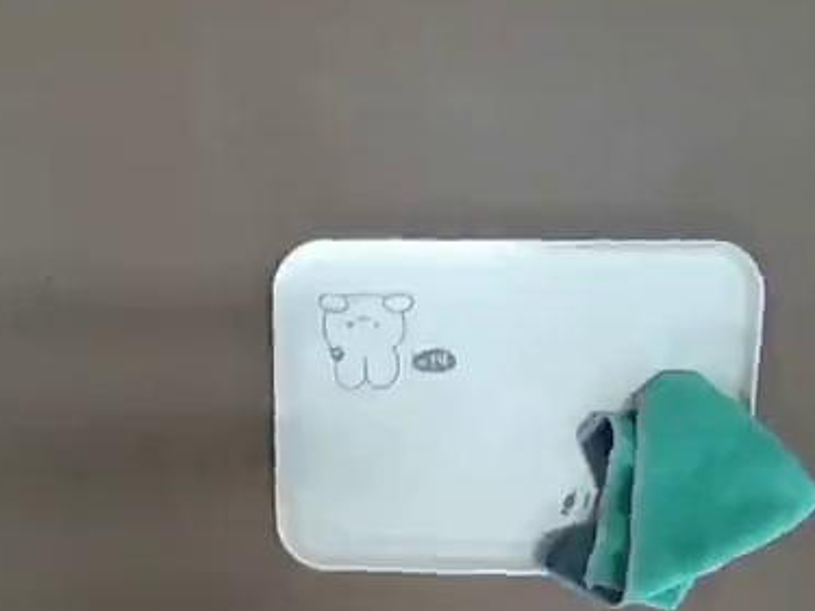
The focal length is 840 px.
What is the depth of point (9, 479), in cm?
57.6
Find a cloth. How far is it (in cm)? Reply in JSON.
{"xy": [703, 488], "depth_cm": 50.9}
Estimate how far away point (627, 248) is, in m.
0.529
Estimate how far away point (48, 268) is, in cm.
55.1
